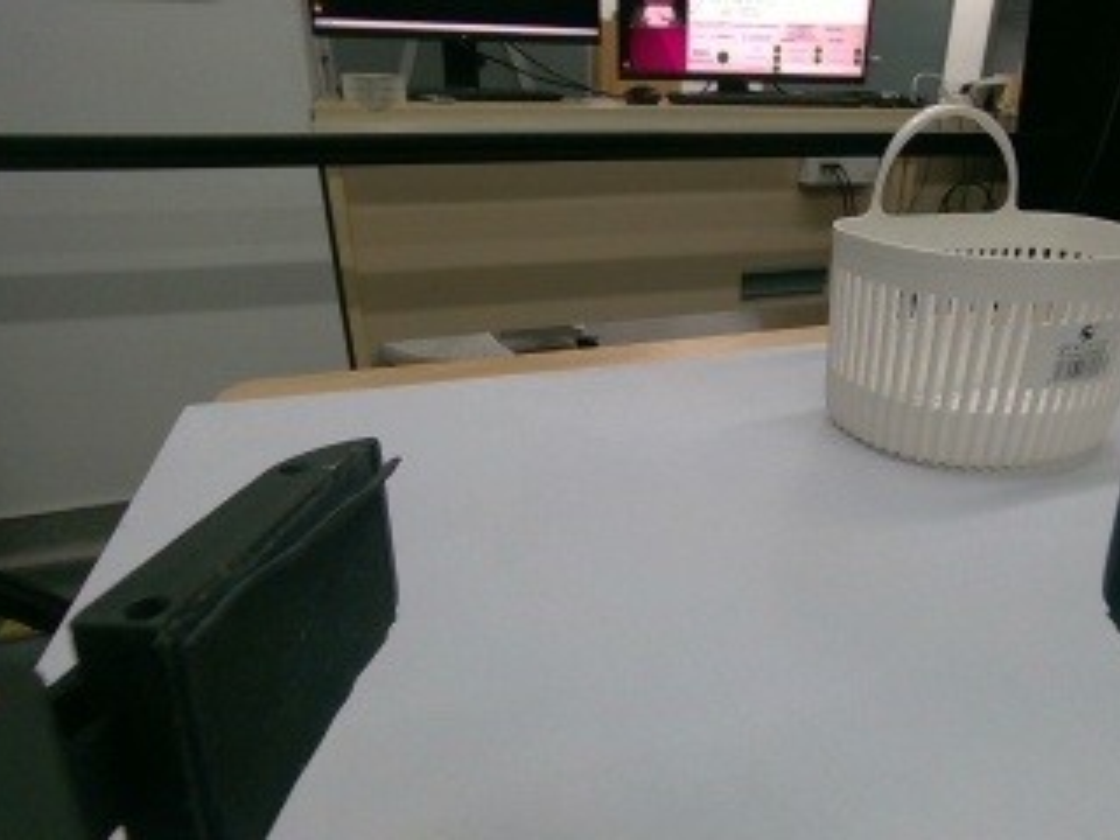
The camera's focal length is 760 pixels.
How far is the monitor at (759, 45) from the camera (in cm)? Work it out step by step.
Physical span ≈ 61.1 cm
Edges: (617, 45), (869, 45)
Apparent span = 869 - 617 = 252 px
Depth = focal length · physical span / apparent span = 760 · 61.1 / 252 = 184.3 cm
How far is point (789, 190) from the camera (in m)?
1.577
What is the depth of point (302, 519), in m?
0.073
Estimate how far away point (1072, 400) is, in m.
0.340
